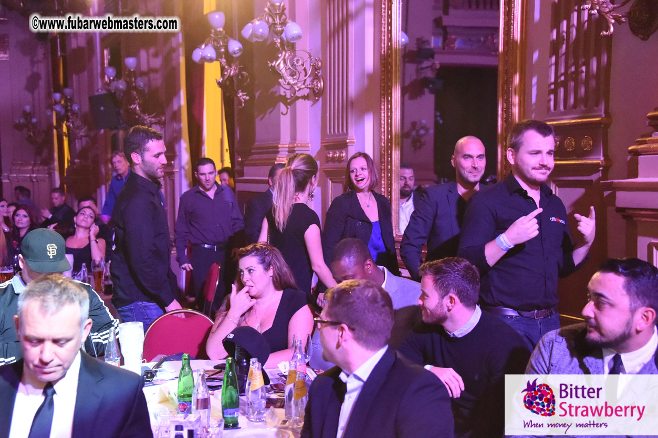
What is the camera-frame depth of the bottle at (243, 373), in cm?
371.5
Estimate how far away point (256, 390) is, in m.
3.11
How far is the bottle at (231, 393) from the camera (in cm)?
325.0
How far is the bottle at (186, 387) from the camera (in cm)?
312.3
